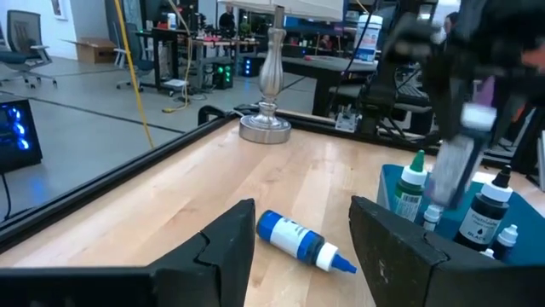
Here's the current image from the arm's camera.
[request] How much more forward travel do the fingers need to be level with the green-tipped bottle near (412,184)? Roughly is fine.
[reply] About 20 centimetres.
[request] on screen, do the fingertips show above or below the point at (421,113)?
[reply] Below.
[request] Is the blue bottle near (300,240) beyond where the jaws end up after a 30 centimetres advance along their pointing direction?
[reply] No.
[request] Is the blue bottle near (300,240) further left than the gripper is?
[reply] No.
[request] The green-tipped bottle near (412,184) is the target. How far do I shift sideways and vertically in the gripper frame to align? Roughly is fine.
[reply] Right by 15 centimetres, then down by 9 centimetres.
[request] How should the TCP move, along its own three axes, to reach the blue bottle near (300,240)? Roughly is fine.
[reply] Right by 2 centimetres, then down by 13 centimetres, then forward by 15 centimetres.
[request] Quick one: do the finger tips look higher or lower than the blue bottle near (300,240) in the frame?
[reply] Higher.
